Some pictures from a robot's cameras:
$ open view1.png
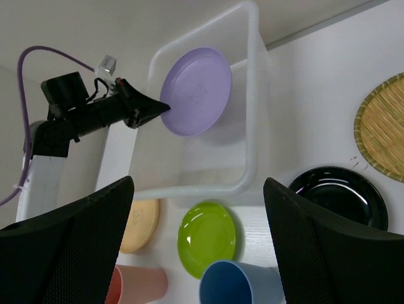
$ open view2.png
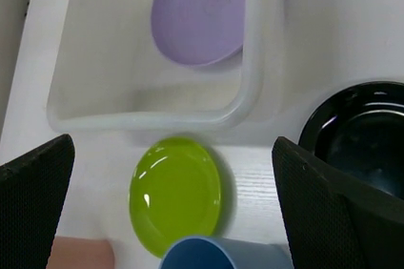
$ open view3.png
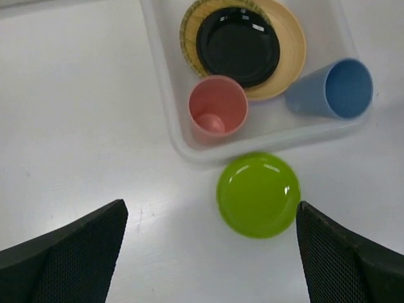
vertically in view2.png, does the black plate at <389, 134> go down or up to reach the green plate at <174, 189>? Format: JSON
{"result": "down"}
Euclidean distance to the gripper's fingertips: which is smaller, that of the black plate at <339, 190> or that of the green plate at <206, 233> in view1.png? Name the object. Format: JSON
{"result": "black plate"}
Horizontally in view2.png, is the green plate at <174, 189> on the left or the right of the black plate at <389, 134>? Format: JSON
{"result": "left"}
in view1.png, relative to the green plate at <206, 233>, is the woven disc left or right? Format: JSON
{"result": "right"}
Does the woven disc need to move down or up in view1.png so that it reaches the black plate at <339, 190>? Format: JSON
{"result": "down"}
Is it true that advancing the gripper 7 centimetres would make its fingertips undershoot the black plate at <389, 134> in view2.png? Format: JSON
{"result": true}
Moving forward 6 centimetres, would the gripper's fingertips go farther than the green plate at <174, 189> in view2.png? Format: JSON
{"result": false}
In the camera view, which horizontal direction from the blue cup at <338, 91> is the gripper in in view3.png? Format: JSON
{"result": "left"}
